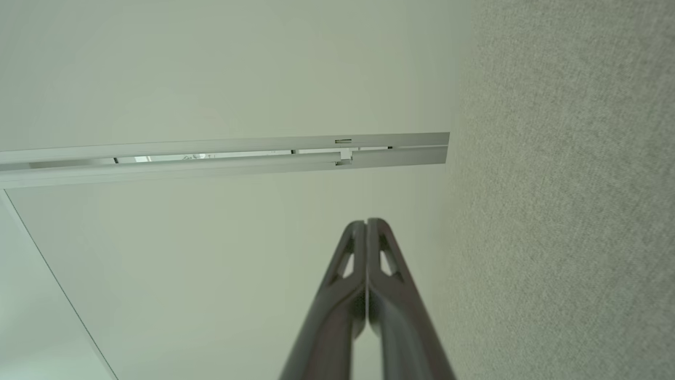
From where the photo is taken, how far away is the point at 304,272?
92.3cm

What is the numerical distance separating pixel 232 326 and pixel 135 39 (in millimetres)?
734

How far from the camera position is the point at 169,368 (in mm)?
1076

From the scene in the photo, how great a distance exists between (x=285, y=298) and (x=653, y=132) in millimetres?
922

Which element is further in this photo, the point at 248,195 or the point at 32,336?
the point at 32,336

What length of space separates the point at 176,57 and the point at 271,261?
49.7 cm

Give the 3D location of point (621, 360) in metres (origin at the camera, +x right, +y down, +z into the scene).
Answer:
(0.128, 0.077, 0.150)

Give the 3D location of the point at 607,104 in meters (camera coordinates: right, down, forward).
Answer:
(0.122, -0.039, 0.157)

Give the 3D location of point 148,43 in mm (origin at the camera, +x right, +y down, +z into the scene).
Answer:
(-345, -267, 680)

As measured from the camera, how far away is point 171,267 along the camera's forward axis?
2.947 feet

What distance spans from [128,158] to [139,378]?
2.438ft

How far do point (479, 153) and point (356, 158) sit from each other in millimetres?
490

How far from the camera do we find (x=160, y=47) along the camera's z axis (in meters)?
0.683

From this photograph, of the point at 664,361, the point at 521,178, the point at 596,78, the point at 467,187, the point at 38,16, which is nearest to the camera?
the point at 664,361

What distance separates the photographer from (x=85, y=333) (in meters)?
0.998

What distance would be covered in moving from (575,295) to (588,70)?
11.4 cm

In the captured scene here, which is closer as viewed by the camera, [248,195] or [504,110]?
[504,110]

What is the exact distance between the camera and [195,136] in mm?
766

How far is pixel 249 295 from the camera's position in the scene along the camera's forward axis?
0.949m

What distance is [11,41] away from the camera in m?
0.674

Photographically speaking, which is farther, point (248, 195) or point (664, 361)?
point (248, 195)

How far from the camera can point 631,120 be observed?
144 millimetres

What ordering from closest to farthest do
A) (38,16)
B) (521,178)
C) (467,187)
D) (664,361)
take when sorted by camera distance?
(664,361), (521,178), (467,187), (38,16)
